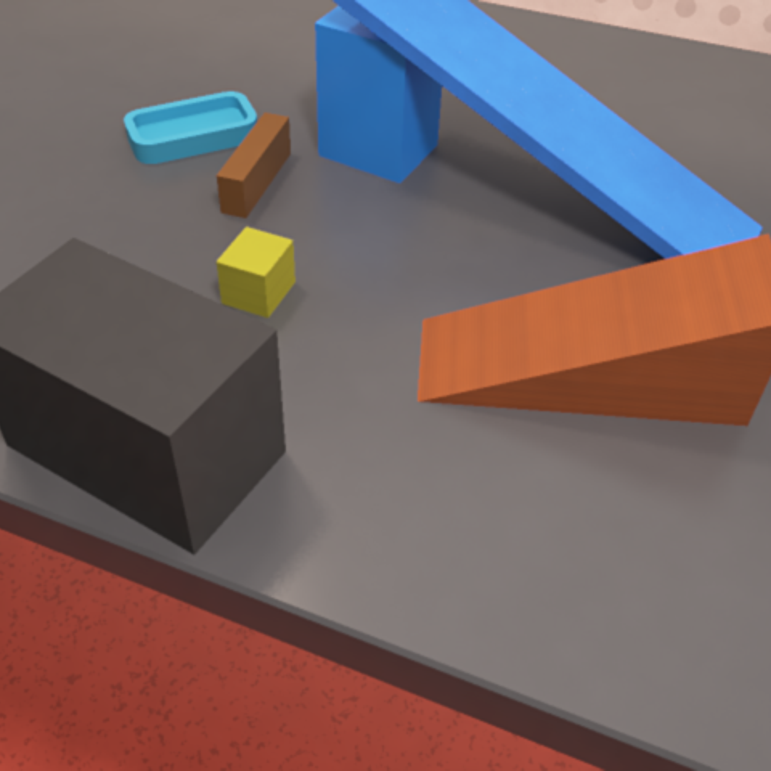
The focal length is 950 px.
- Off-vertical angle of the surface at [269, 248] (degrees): 90
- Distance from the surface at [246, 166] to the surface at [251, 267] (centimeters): 8.9
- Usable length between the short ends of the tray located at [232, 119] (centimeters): 6.6
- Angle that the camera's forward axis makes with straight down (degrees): 43
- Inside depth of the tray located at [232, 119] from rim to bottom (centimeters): 0.8
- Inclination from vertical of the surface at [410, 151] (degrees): 0
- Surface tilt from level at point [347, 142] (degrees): 90
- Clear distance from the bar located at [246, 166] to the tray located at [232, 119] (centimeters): 1.2
